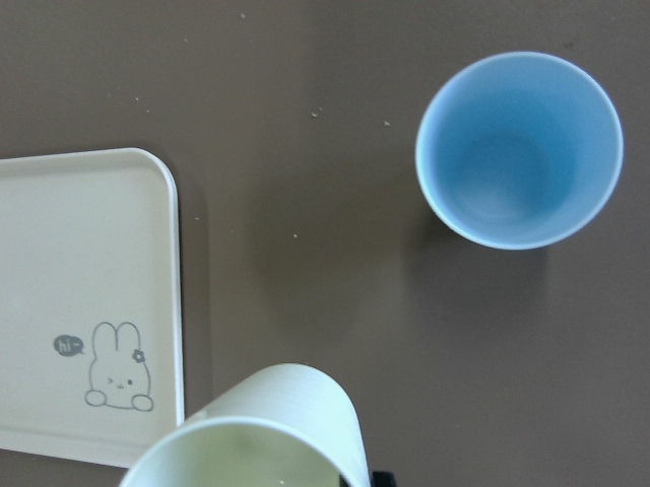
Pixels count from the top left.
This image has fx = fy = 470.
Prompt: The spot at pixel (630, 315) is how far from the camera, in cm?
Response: 24.7 cm

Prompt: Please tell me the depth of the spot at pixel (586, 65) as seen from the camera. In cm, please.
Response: 25.1 cm

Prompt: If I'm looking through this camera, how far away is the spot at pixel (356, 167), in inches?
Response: 11.3 in

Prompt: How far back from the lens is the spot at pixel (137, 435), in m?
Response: 0.336 m

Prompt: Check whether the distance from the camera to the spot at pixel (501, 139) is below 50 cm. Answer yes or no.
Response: Yes

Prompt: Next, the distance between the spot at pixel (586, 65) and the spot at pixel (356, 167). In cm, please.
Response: 13.6 cm

